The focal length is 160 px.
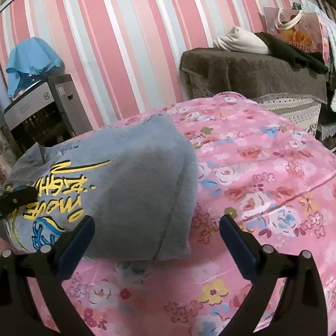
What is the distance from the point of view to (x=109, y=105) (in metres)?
0.878

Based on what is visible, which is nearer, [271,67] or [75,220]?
[75,220]

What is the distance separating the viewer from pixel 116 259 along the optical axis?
4.79 inches

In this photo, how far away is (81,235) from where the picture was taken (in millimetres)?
79

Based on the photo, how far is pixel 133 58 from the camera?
73.3 centimetres

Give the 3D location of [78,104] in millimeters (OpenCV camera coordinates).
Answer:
(-515, -375, 773)

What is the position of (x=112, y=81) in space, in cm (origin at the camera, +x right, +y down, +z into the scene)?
(-31.5, -51.2, 79.5)

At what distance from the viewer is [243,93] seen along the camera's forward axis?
48.8 cm

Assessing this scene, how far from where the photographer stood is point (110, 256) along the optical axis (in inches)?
4.73

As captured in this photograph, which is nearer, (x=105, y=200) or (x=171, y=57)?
(x=105, y=200)

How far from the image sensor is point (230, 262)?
114 mm

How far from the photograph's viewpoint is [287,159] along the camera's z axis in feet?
0.610

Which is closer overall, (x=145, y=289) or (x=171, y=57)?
(x=145, y=289)

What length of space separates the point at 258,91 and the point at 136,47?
2.255ft

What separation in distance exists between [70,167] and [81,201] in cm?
5.9

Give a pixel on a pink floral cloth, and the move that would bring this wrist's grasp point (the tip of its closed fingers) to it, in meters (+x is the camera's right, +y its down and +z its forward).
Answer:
[272,180], offset (0.137, -0.023, 0.037)

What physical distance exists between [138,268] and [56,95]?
0.743 m
